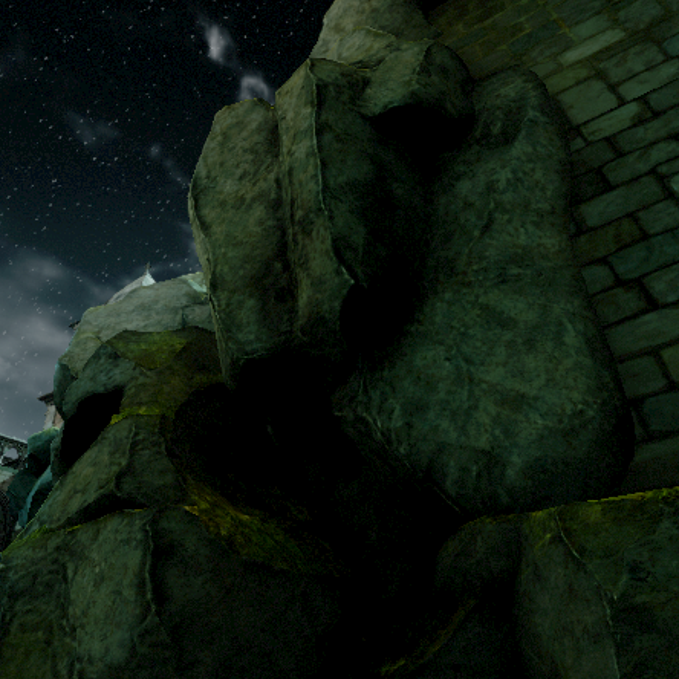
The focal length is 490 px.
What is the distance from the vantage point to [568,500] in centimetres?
429

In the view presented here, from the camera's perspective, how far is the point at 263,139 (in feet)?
26.7

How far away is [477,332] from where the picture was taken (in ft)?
17.7

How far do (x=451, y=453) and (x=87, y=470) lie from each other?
177 inches

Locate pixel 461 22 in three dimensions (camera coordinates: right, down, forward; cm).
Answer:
(227, -584, 910)

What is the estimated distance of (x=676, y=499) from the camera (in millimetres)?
2721

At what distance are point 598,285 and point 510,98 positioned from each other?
3.65 m

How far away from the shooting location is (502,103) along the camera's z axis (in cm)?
736

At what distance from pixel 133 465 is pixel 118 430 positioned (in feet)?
2.26

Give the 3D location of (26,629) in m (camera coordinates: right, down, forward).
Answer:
(-3.12, 2.92, 5.09)

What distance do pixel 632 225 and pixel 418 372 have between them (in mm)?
3048

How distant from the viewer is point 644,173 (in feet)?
18.8

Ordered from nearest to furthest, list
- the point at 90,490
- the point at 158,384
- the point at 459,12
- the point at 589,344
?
the point at 589,344 < the point at 90,490 < the point at 158,384 < the point at 459,12

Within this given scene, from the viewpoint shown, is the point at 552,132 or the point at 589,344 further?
the point at 552,132

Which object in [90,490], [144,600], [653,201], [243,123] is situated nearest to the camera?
[144,600]

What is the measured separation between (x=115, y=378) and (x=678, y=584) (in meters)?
7.84

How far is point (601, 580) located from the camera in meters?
2.58

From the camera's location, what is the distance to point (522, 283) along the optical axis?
18.3 feet

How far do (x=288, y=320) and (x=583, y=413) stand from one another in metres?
3.55

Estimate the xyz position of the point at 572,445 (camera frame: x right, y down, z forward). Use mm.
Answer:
(2221, 1015, 4444)

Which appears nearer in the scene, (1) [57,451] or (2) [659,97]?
(2) [659,97]

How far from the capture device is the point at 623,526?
2.76 m

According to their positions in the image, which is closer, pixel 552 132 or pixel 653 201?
pixel 653 201
